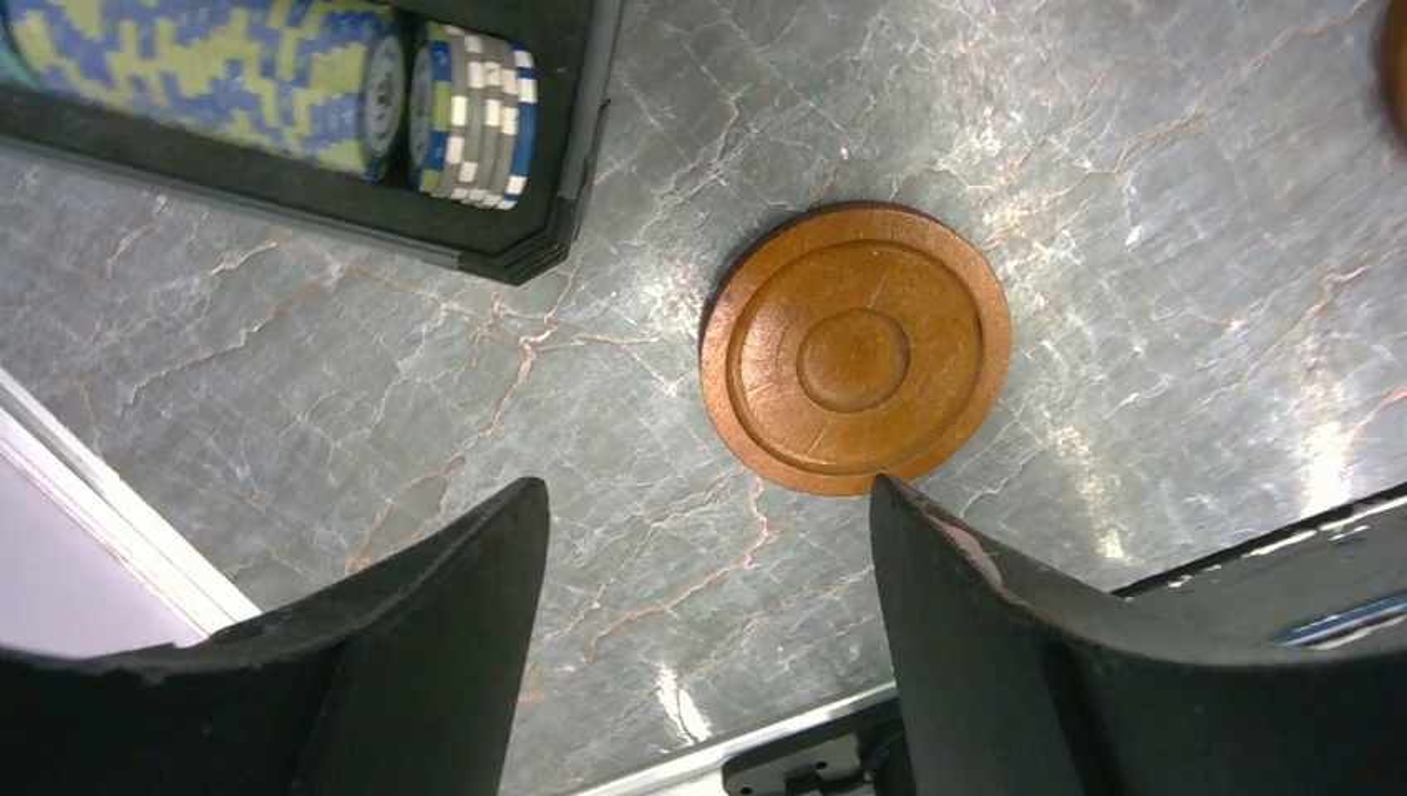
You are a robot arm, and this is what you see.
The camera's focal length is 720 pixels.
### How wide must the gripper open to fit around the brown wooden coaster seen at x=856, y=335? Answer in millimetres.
I'd put it at 108 millimetres.

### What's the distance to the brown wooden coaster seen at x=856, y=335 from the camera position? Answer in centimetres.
That's 25.1 centimetres.

